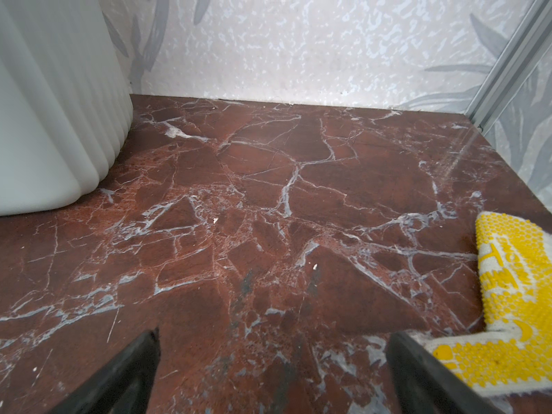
Is the surface at column 282, row 34 nearer to the point the photo was taken from than the surface at column 237, row 336?
A: Yes B: No
B
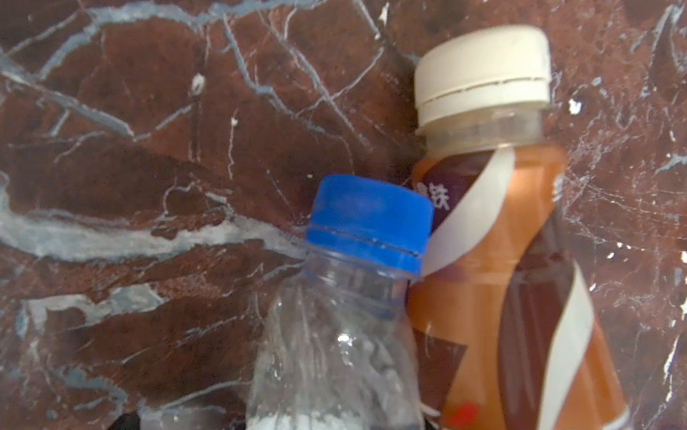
Is the surface at column 4, row 252 nearer to the point the photo was taken from than the surface at column 593, row 169?
A: Yes B: No
A
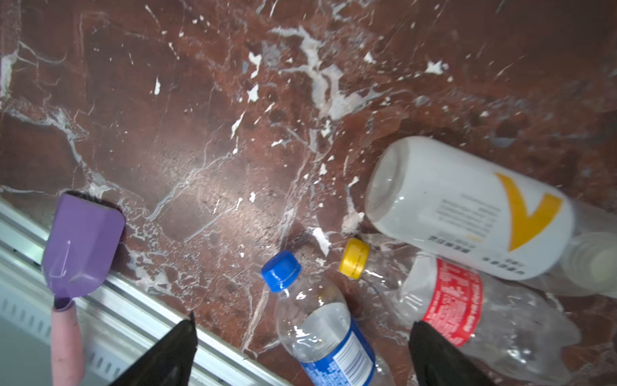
Is the surface at column 483, row 239 nearer to the point the photo was taken from than the surface at column 265, row 304?
A: Yes B: No
A
